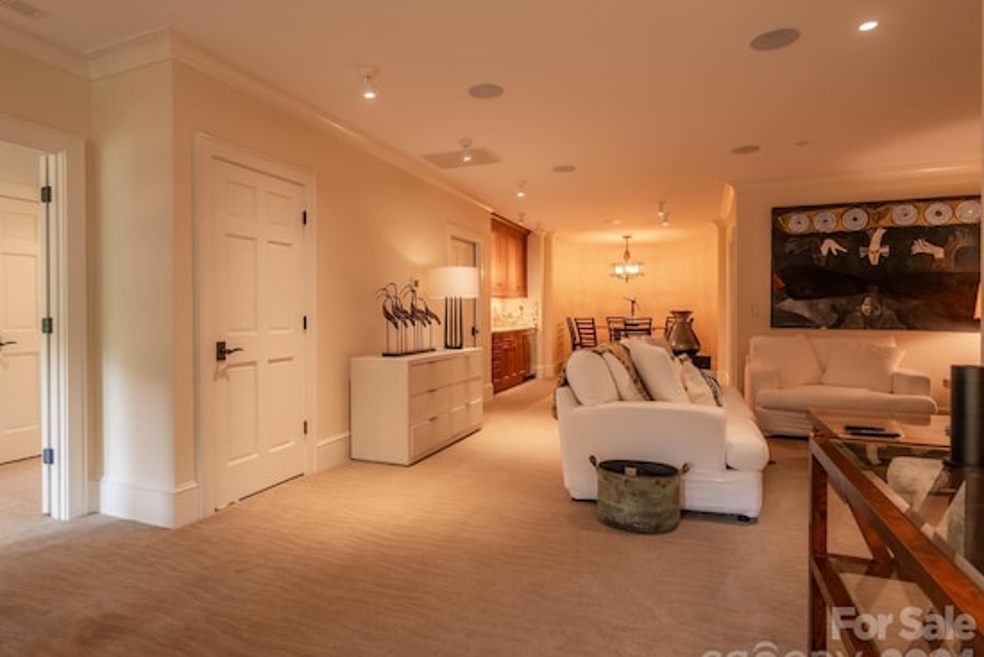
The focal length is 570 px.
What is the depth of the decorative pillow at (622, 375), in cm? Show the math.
Edges: (609, 352), (634, 401)
Actual size ~ 34.6 cm
Size in the image = sqrt((634 - 609)**2 + (401 - 352)**2) = 55 px
Distance = focal length * actual size / size in the image = 570 * 34.6 / 55 = 358.6 cm
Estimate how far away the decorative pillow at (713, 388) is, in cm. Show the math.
Edges: (700, 366), (720, 406)
Actual size ~ 32.1 cm
Size in the image = sqrt((720 - 700)**2 + (406 - 366)**2) = 45 px
Distance = focal length * actual size / size in the image = 570 * 32.1 / 45 = 406.6 cm
